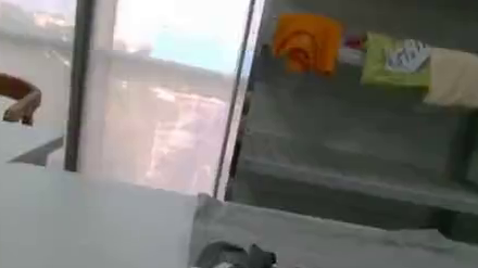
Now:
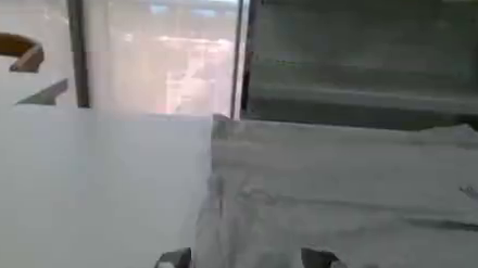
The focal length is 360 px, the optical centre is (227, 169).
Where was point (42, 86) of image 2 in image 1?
[38, 143]
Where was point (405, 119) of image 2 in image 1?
[383, 204]
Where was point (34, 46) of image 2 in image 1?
[32, 91]
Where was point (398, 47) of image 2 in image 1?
[380, 135]
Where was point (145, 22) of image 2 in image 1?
[144, 81]
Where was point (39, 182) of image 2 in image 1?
[26, 259]
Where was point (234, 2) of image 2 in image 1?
[231, 75]
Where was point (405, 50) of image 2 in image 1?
[386, 139]
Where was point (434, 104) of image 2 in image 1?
[411, 195]
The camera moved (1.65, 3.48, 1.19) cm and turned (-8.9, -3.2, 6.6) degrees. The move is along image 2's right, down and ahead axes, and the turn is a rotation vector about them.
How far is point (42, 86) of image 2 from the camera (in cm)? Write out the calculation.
In image 1: (38, 143)
Lens distortion: small
Without the rotation = (38, 143) rotated by (8.9, 3.2, -6.6) degrees = (55, 108)
Shift in y = 108 - 86 = 22 px
Pixels from centre = 108 - 169 = -61 px
Depth = (focal length * move down - pixels from centre * move ahead) / shift = (360 * 3.48 - (-61) * 1.19) / 22 = (1252.8 - (-72.59)) / 22 = 1325.39 / 22 = 60.2 cm
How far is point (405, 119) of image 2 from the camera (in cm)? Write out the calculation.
In image 1: (383, 204)
Lens distortion: small
Without the rotation = (383, 204) rotated by (8.9, 3.2, -6.6) degrees = (407, 128)
Shift in y = 128 - 119 = 9 px, too small to triangulate
Estimated depth ~ 142.7 cm
